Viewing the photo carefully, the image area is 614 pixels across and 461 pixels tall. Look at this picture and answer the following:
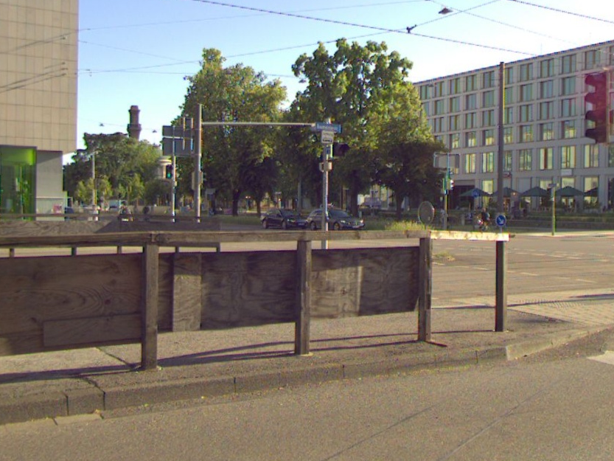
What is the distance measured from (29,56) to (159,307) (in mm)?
35549

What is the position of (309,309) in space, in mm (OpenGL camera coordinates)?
(16, -688, -6623)

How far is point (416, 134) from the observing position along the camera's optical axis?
57273 millimetres

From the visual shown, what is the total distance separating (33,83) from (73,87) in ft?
6.74

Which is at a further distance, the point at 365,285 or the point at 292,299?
the point at 365,285

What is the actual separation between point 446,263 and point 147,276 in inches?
490

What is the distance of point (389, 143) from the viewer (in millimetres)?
59174

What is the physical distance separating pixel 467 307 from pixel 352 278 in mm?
3357

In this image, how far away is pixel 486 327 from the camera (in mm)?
7971

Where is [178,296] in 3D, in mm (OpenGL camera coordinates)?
(-1057, -511, -5942)

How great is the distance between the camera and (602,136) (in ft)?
36.9

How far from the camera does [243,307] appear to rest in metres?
6.30

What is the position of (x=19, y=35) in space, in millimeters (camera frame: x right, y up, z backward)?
(-14949, 9728, -37187)

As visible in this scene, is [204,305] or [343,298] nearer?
[204,305]

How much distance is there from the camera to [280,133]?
7069 centimetres

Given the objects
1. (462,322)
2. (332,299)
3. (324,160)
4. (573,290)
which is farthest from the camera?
(324,160)

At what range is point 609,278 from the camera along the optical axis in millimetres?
14355

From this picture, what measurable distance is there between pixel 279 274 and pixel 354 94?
212 feet

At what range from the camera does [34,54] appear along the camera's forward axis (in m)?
37.6

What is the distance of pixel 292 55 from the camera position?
65937mm

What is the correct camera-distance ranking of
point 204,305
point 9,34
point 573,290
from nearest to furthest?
point 204,305
point 573,290
point 9,34

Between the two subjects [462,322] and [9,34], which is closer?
[462,322]

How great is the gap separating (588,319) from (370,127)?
52.4 m
